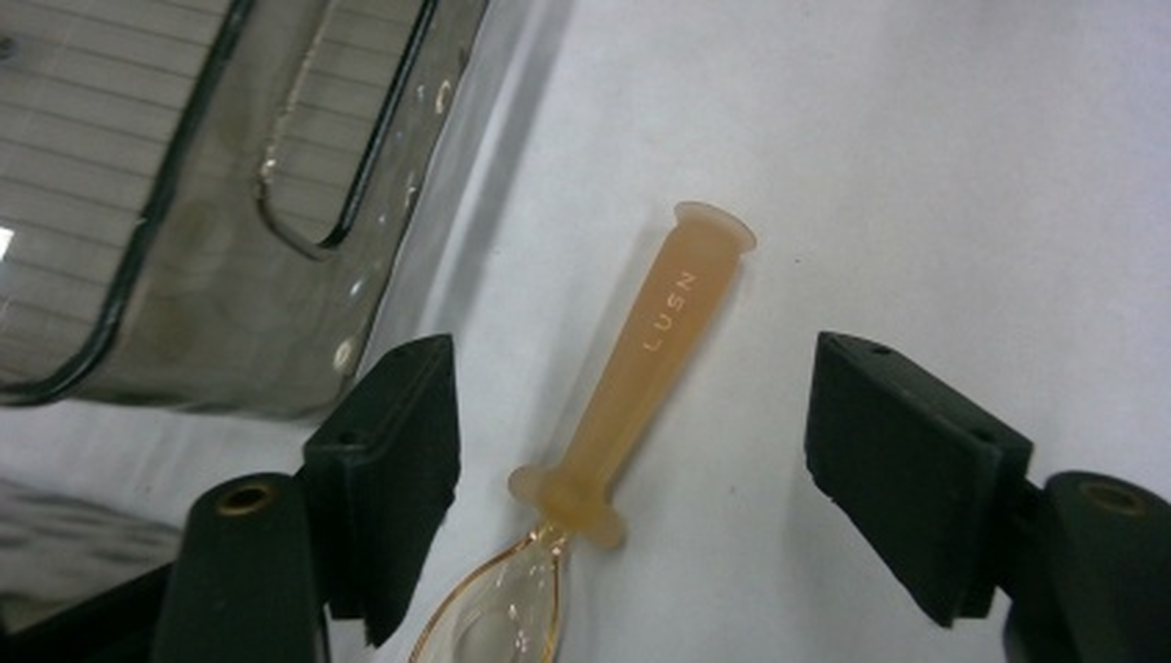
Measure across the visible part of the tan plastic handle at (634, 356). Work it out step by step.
Physical size: about 8.7 cm
Edge pixels: (558, 526), (702, 206)
Apparent size = sqrt((702 - 558)^2 + (526 - 206)^2) = 351 px
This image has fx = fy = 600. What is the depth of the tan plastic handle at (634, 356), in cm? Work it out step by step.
Depth = focal length * physical size / apparent size = 600 * 8.7 / 351 = 14.9 cm
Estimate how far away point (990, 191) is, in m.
0.155
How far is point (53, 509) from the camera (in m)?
0.143
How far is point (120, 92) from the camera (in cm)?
16.8
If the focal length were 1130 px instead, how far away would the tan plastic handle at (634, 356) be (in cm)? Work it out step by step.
Depth = focal length * physical size / apparent size = 1130 * 8.7 / 351 = 28.0 cm
